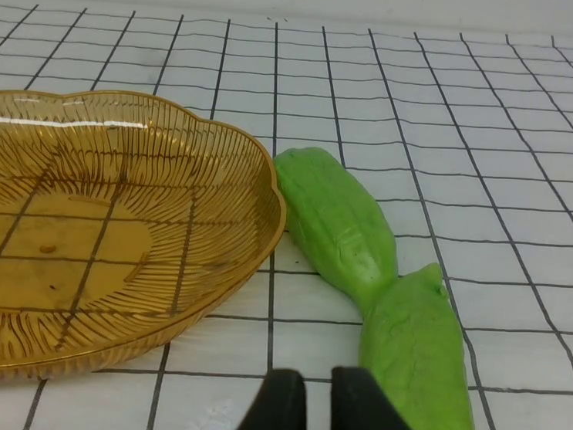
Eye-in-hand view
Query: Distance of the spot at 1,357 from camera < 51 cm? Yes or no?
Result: yes
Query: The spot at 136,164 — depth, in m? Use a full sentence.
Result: From the lens, the spot at 136,164 is about 0.455 m away.
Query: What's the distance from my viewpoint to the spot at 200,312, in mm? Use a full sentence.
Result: The camera sees the spot at 200,312 at a depth of 304 mm.
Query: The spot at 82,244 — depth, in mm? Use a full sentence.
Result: Relative to the camera, the spot at 82,244 sits at a depth of 391 mm.
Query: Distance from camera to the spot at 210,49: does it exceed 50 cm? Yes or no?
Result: yes
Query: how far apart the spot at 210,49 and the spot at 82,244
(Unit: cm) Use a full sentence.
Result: The vector from the spot at 210,49 to the spot at 82,244 has a length of 33.3 cm.
